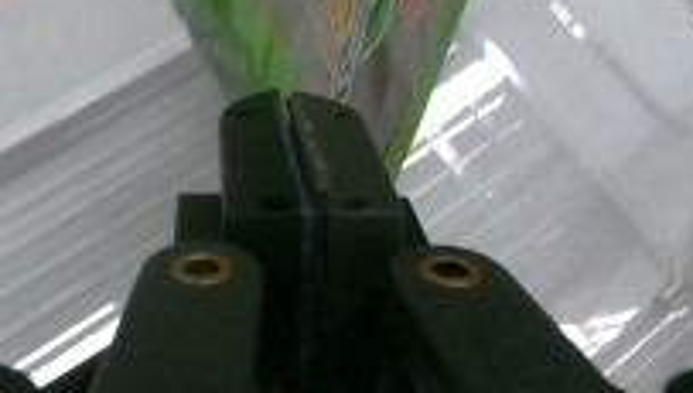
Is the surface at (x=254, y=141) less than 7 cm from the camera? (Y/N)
N
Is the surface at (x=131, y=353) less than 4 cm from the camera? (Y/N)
N
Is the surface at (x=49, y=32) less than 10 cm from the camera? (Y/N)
N
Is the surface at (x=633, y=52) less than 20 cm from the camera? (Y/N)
N
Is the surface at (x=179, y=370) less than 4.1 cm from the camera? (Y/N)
N
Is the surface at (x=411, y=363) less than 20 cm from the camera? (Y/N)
Y
